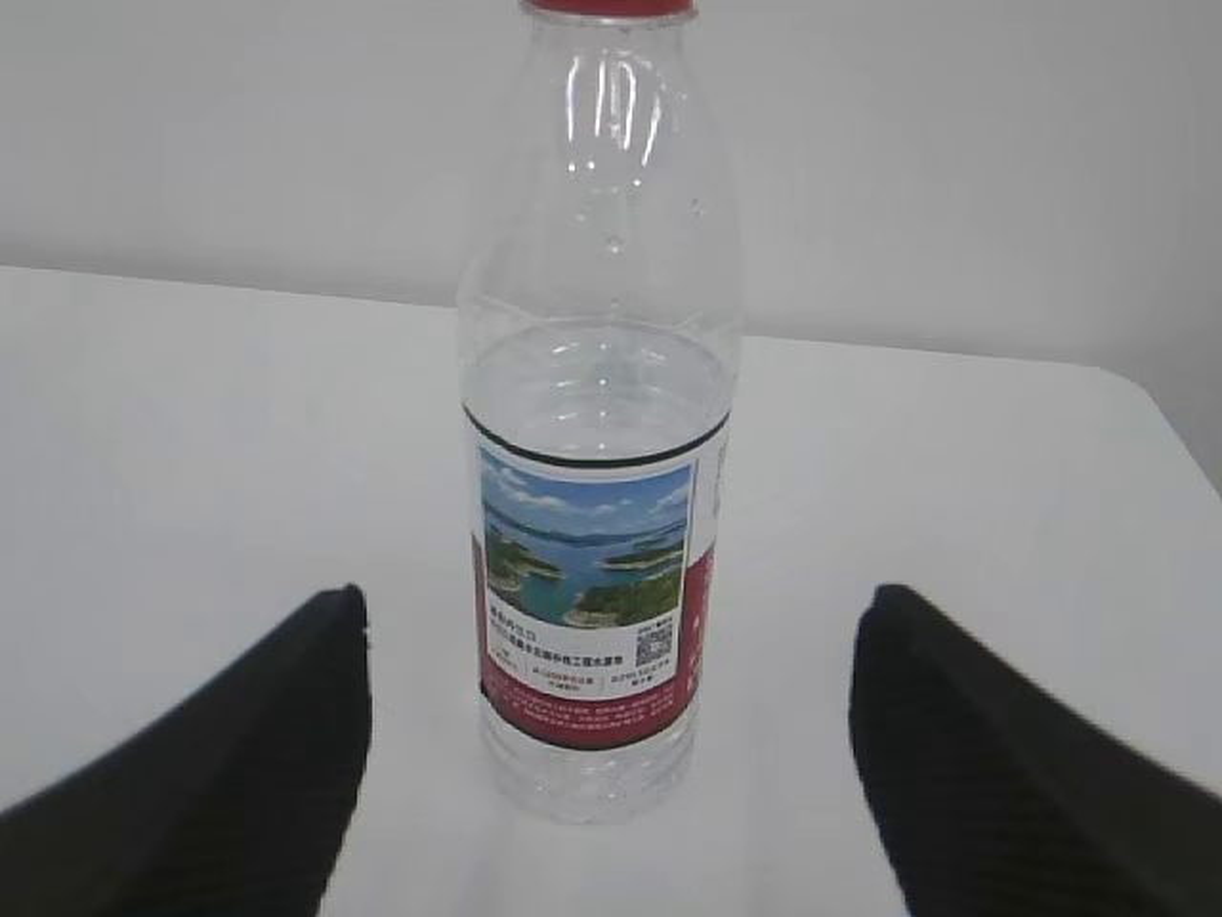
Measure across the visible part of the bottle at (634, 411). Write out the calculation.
Actual size ≈ 5.8 cm
Opposite edges: (466, 411), (728, 411)
Apparent size = 728 - 466 = 262 px
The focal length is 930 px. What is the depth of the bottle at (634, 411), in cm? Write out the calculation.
Depth = focal length · actual size / apparent size = 930 · 5.8 / 262 = 20.6 cm
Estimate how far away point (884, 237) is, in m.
0.493
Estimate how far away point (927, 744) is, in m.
0.095
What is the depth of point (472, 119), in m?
0.483
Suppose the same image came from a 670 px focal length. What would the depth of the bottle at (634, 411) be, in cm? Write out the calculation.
Depth = focal length · actual size / apparent size = 670 · 5.8 / 262 = 14.8 cm
